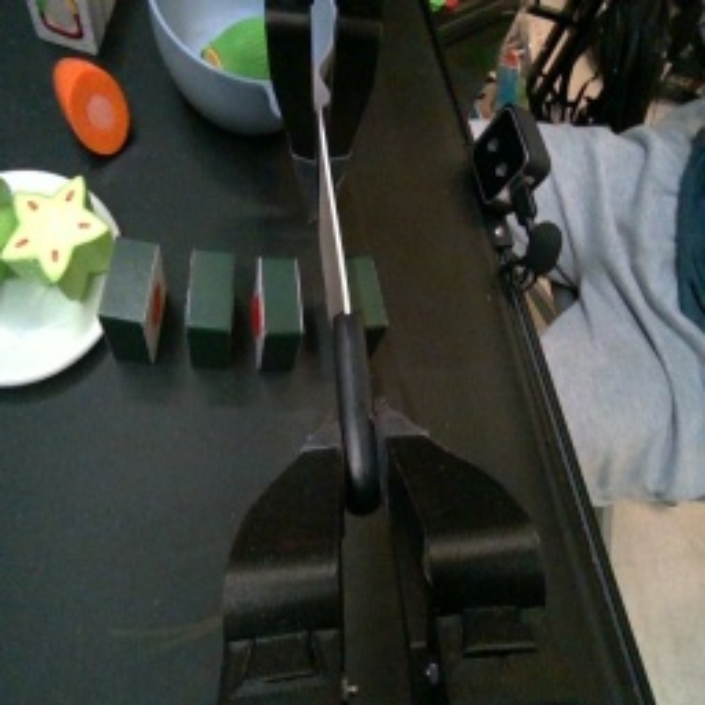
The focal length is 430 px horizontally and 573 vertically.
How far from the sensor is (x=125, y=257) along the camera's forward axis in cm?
19.9

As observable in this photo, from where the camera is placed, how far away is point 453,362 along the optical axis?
26.4 cm

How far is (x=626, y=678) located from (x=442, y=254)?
20.9 centimetres

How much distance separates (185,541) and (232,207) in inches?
5.66

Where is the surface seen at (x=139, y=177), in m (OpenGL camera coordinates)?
(-0.124, 0.077, -0.247)

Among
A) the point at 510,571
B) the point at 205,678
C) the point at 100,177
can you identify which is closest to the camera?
the point at 510,571

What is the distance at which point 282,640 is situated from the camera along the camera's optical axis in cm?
7.0

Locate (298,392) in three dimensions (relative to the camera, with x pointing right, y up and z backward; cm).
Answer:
(-2.9, -1.5, -22.9)

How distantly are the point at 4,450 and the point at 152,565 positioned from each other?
0.247 feet

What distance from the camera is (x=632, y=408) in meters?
0.395

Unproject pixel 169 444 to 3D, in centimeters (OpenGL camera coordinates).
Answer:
(-8.8, -3.2, -20.5)

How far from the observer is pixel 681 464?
0.396 m

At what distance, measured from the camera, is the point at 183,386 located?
215mm

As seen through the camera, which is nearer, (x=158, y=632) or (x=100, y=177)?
(x=158, y=632)

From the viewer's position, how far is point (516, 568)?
0.239 ft

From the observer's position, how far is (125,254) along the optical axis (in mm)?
200

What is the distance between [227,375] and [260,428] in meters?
0.027

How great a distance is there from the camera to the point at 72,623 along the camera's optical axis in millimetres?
174

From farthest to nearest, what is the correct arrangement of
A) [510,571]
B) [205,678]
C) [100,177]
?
1. [100,177]
2. [205,678]
3. [510,571]

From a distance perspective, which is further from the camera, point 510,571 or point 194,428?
point 194,428

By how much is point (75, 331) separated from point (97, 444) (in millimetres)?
45

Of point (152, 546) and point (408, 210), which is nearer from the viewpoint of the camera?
point (152, 546)

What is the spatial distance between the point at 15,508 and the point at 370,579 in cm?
15.8
